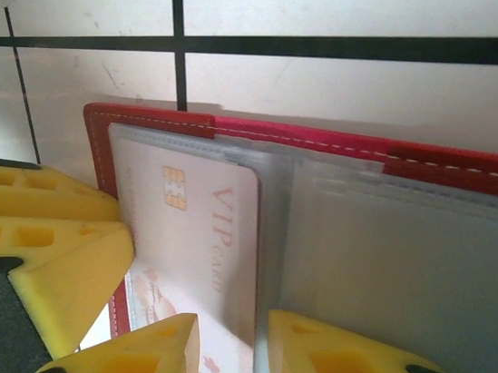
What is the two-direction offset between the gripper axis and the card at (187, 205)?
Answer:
Left 1.2 centimetres, up 2.8 centimetres.
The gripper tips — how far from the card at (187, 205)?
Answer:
3.5 centimetres.
